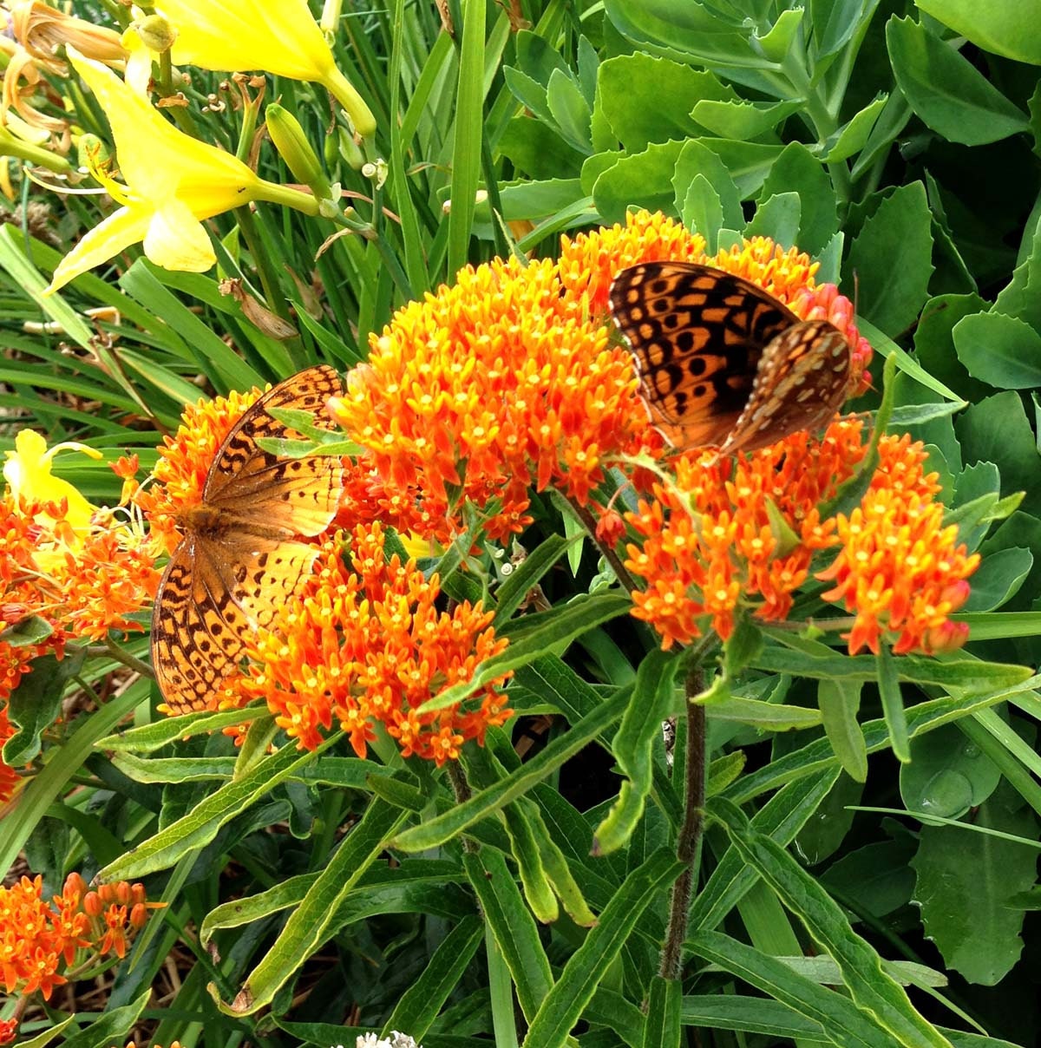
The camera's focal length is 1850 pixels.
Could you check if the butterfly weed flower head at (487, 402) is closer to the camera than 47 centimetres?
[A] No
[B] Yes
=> [B] Yes
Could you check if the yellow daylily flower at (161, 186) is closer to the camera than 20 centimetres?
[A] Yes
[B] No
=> [B] No
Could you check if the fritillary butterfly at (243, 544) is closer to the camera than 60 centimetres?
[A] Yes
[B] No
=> [A] Yes
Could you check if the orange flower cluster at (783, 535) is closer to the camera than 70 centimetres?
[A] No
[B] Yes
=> [B] Yes
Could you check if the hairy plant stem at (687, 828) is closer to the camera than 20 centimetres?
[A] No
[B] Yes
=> [A] No
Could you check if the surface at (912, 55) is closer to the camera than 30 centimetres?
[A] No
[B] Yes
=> [A] No
